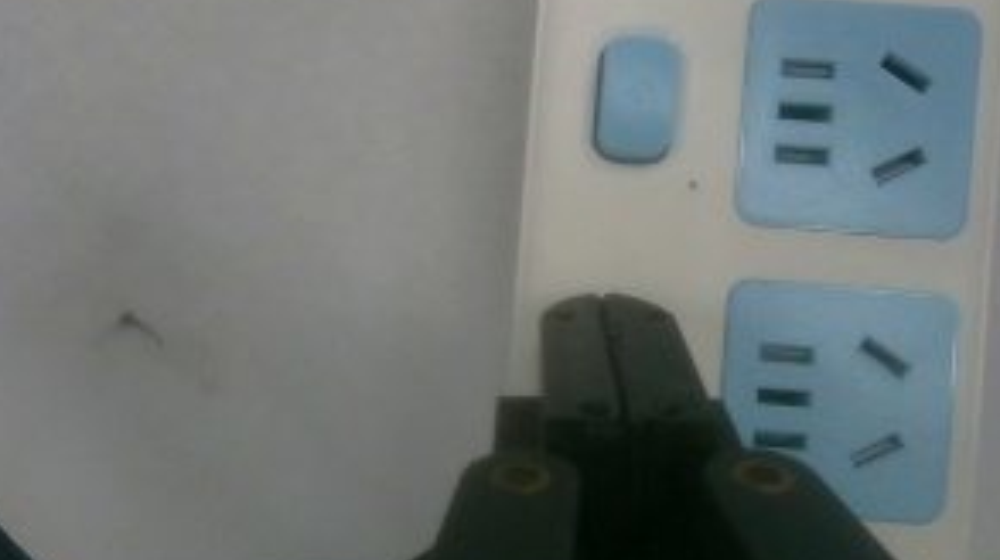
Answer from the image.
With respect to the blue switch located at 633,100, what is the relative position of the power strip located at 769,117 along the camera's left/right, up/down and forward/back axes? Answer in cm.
Right 2.0 cm, down 0.2 cm, forward 0.1 cm
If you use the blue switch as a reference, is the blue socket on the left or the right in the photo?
Right
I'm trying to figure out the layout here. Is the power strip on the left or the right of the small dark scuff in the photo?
Right
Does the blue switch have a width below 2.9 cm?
Yes
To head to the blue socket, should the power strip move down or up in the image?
Down
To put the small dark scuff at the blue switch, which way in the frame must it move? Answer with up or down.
Up
